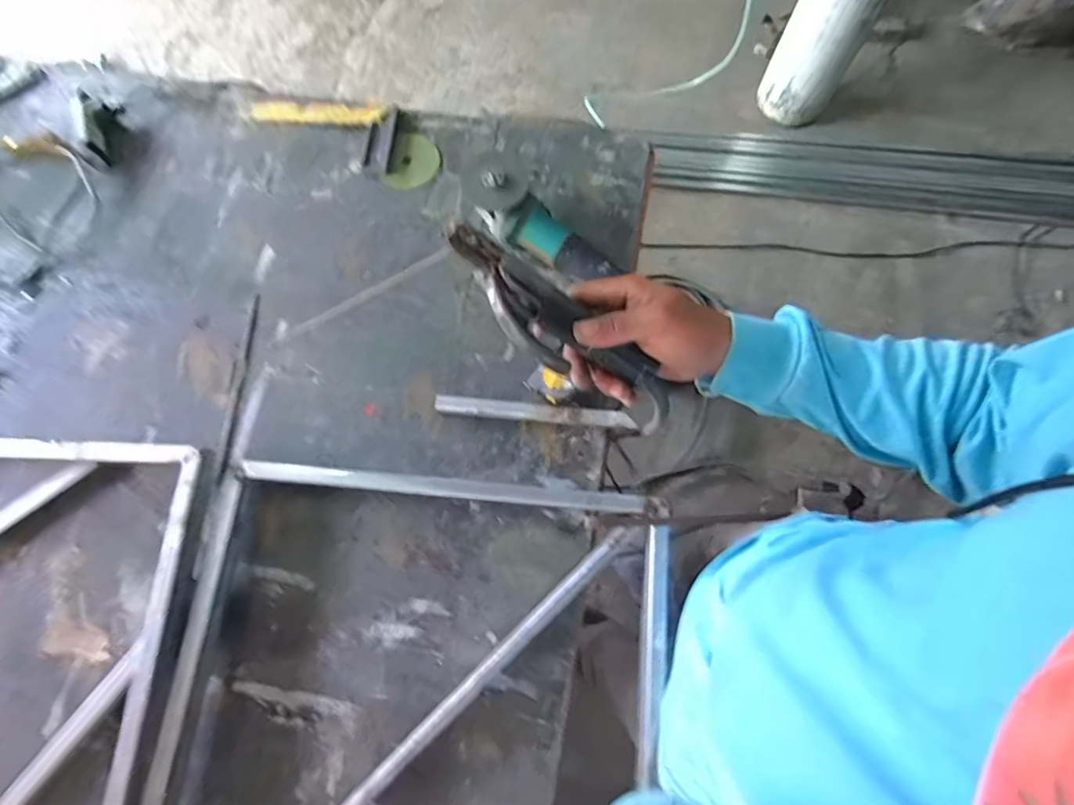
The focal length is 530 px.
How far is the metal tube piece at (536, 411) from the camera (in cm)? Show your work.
Endpoints: (434, 403), (635, 422)
True span ≈ 27.8 cm
Span in the image = √((635 - 434)² + (422 - 403)²) = 202 px
Depth = focal length × true span / span in the image = 530 × 27.8 / 202 = 72.9 cm
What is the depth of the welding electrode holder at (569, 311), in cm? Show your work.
Endpoints: (464, 223), (669, 391)
True span ≈ 19.5 cm
Span in the image = √((669 - 464)² + (391 - 223)²) = 265 px
Depth = focal length × true span / span in the image = 530 × 19.5 / 265 = 39.0 cm
